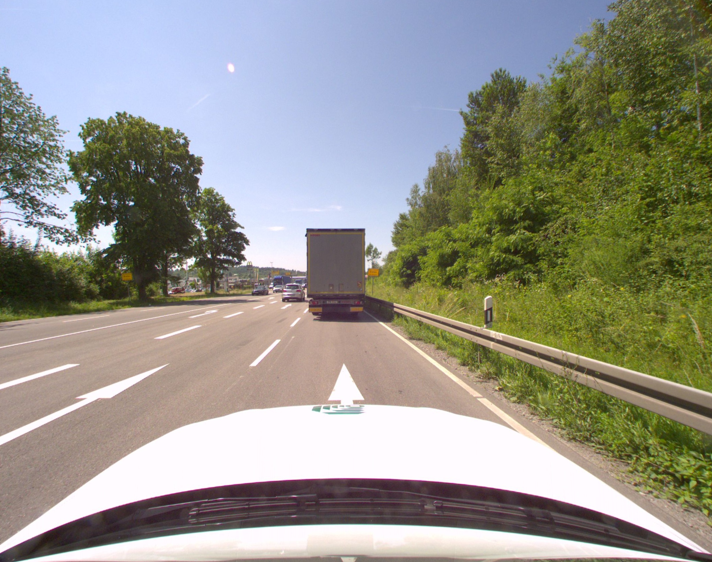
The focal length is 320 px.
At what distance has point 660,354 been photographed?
230 inches

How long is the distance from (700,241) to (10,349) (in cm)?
1575

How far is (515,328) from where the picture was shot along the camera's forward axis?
28.1 ft

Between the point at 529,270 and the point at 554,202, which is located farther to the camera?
the point at 554,202

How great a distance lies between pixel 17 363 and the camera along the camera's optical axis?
6.00m

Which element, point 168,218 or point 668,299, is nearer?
point 668,299

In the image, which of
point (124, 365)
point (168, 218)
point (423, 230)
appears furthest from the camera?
point (423, 230)

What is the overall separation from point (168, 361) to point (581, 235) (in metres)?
13.5

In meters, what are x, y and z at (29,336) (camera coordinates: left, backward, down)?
(10.34, -9.45, 1.72)

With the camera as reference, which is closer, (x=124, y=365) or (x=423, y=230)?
(x=124, y=365)

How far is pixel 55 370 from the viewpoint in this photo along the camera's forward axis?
5.59 meters

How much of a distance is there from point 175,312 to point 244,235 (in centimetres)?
3978

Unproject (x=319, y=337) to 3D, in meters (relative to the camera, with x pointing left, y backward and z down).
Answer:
(1.11, -9.36, 1.64)

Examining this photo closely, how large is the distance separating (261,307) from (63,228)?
17444 millimetres

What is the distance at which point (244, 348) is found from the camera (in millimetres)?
7802

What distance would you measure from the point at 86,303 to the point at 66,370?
25.5 meters

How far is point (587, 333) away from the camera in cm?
721

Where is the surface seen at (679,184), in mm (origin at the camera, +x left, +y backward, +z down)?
(-8756, -9489, -2614)

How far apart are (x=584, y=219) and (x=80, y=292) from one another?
35.3 metres

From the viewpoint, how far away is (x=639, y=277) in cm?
854

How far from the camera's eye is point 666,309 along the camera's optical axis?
663 cm

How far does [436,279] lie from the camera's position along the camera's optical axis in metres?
23.0

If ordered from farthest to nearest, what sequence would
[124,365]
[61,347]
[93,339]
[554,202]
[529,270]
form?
1. [554,202]
2. [529,270]
3. [93,339]
4. [61,347]
5. [124,365]
